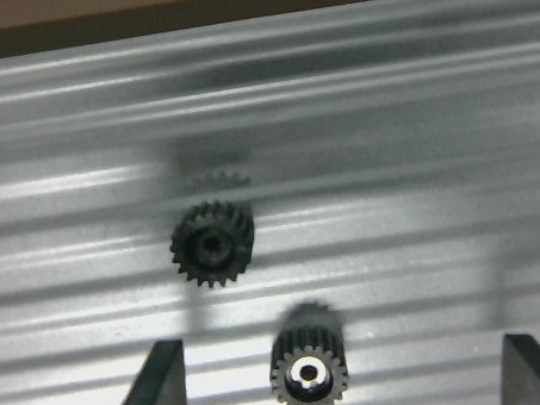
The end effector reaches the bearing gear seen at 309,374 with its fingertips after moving 0.9 cm left, 0.2 cm down and 0.9 cm back.
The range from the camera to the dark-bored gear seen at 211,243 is 14.4 cm.
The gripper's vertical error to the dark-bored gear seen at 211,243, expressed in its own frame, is 3.6 cm up.
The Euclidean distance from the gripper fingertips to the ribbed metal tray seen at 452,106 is 7.7 cm.
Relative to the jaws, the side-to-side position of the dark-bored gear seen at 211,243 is 3.5 cm left.
